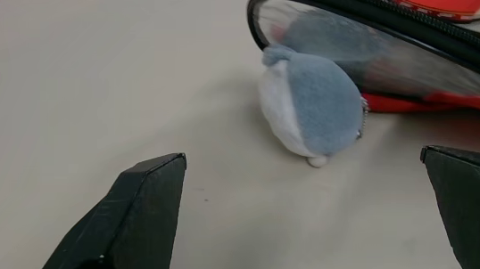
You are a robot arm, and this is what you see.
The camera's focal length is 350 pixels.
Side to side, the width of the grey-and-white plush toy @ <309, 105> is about 8 cm.
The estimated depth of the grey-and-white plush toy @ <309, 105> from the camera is 21 cm.
